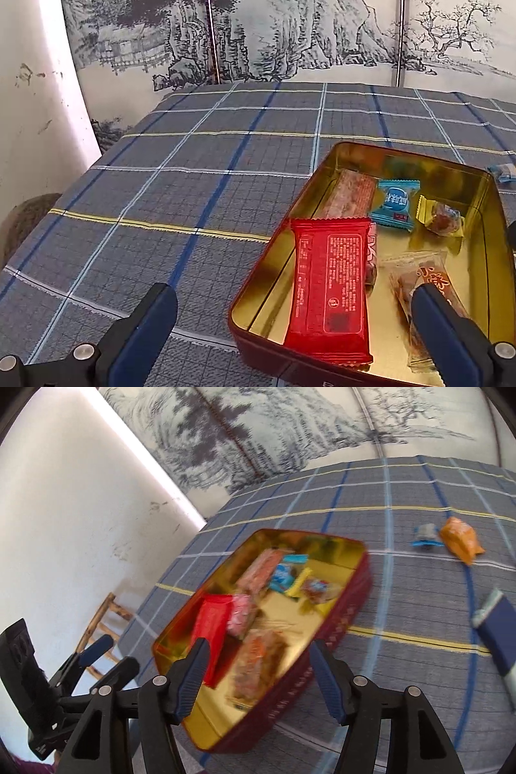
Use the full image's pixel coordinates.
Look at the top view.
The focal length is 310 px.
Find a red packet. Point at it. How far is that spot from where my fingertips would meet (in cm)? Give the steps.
Where the fingertips would meet: pixel (294, 281), depth ~ 13.1 cm
Red packet: pixel (330, 286), depth ~ 20.8 cm
Ahead = object depth - fingertip depth = 20.8 - 13.1 = 7.7 cm
Right of the fingertips ~ 2.5 cm
Down from the fingertips ~ 2.5 cm
Straight-line distance = sqrt(ahead**2 + right**2 + down**2) = sqrt(7.7**2 + 2.5**2 + 2.5**2) = 8.5 cm
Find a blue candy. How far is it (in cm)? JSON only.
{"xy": [395, 200], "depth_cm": 28.7}
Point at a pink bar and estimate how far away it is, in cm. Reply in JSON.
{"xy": [352, 195], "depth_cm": 30.1}
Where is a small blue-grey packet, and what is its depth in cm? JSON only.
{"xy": [503, 173], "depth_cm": 33.4}
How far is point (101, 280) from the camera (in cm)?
24.5
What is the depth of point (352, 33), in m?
0.705
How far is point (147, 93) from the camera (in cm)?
81.6
